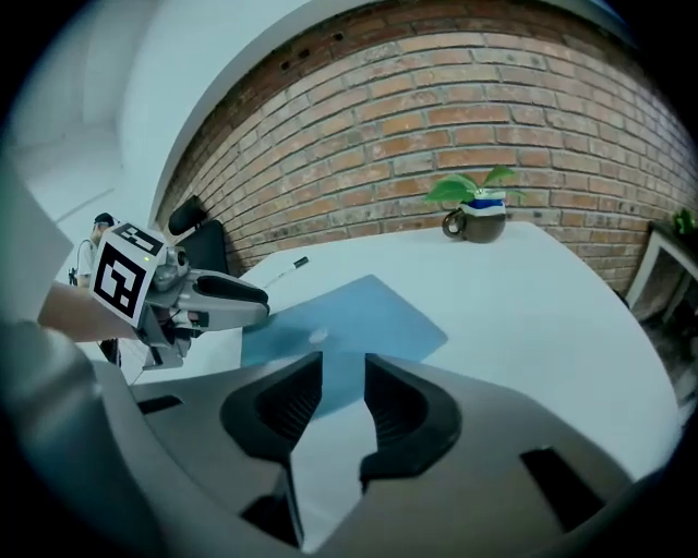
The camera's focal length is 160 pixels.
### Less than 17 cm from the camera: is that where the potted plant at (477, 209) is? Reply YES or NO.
NO

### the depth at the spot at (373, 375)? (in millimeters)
It's 94 mm away.

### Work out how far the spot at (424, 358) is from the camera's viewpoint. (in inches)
Around 5.1 in.

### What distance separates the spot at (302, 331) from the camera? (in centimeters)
Estimated at 19.4 cm.

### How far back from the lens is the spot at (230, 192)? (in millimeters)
660 mm from the camera.

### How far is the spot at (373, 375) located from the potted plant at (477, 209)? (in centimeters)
It comes to 29.8 cm.

